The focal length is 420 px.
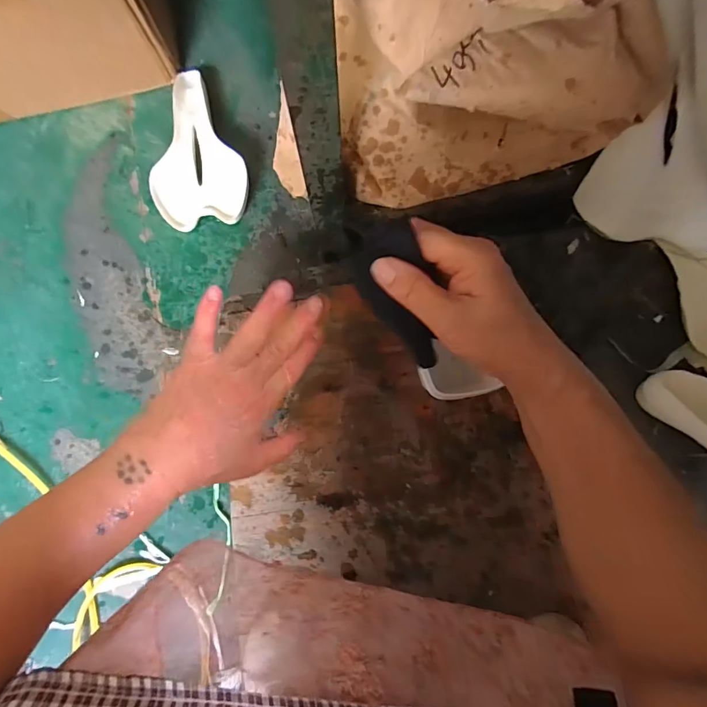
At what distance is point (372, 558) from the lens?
534 mm

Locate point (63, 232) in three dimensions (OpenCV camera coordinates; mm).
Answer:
(-506, -207, 711)

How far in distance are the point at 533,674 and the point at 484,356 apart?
25.5 cm

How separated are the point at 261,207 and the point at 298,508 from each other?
1.602 feet

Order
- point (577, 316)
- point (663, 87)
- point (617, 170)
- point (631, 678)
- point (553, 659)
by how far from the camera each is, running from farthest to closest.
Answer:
point (577, 316)
point (617, 170)
point (663, 87)
point (553, 659)
point (631, 678)

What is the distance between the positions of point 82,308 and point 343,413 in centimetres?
48.7

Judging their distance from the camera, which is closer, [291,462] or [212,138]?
[291,462]

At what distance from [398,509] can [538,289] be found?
1.172ft

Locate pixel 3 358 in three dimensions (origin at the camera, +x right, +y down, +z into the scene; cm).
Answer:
(-59.6, 1.2, 67.6)

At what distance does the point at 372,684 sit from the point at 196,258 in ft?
2.102

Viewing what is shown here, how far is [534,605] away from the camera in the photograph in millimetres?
524

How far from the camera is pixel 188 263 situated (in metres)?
0.701

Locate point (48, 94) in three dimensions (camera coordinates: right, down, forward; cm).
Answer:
(-50.8, -42.6, 69.2)

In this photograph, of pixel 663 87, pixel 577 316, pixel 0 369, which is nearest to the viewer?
pixel 663 87

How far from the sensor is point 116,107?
73.8 cm

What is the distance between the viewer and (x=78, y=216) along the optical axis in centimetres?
71.0

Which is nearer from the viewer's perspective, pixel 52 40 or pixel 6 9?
pixel 6 9

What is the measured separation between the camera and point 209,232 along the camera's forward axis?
710 millimetres

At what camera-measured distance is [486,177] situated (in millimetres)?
475

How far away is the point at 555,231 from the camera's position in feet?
1.884

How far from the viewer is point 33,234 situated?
0.704 m

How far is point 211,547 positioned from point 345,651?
0.171 m

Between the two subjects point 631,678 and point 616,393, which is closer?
point 631,678
